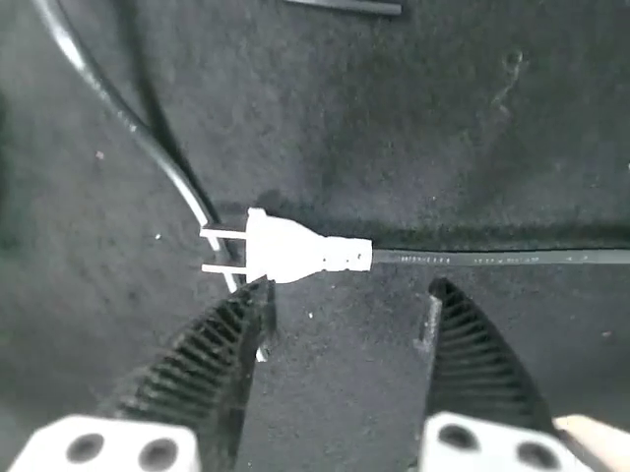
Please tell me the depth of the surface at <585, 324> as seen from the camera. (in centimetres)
15.3 cm
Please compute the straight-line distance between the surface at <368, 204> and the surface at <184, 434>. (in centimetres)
8.1 cm
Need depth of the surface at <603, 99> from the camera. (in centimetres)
11.7 cm
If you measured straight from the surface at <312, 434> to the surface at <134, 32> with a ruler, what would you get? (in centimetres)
15.5 cm
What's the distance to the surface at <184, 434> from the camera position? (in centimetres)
7.4 cm
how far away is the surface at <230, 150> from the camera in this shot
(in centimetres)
12.6 cm
